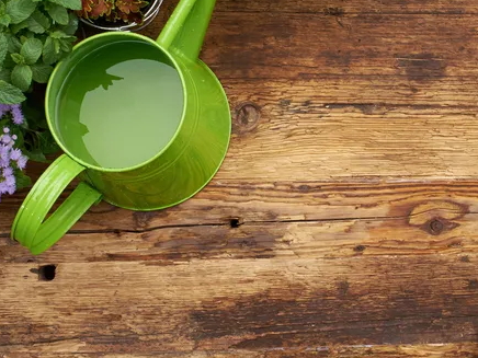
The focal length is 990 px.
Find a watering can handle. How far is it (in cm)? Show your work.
Pixel: (44, 201)
Opposite edges: (24, 245), (82, 165)
Size in the image = √((82 − 24)² + (245 − 165)²) = 99 px
Physical size ≈ 9.6 cm
Depth = focal length × physical size / size in the image = 990 × 9.6 / 99 = 96.0 cm
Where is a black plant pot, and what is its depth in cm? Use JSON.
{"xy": [147, 12], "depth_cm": 111.4}
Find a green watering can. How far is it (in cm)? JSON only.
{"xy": [146, 93], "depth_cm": 104.7}
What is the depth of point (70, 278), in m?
1.166
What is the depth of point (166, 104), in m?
1.045
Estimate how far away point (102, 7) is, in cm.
103.4
